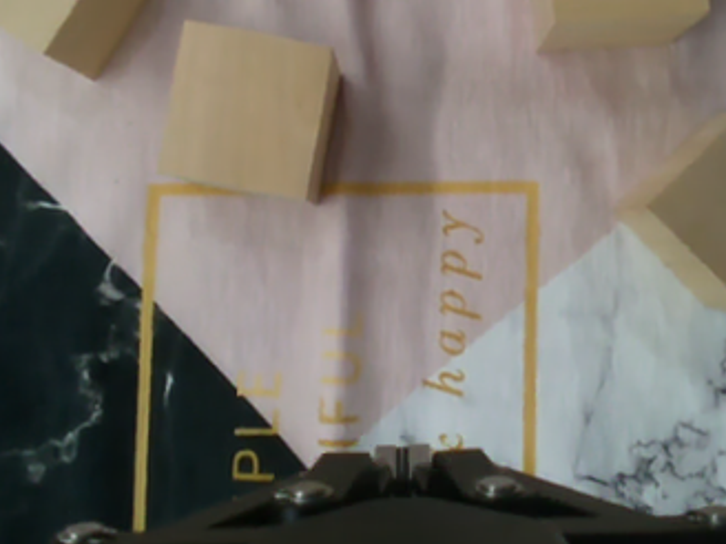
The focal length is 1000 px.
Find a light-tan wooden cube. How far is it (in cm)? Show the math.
Pixel: (253, 78)
Edges: (172, 98), (331, 126)
Size in the image = sqrt((331 - 172)^2 + (126 - 98)^2) = 161 px
True size ≈ 6.1 cm
Distance from the camera = focal length * true size / size in the image = 1000 * 6.1 / 161 = 37.9 cm
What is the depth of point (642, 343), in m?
0.435
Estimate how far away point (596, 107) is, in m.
0.440
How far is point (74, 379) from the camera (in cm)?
43.1
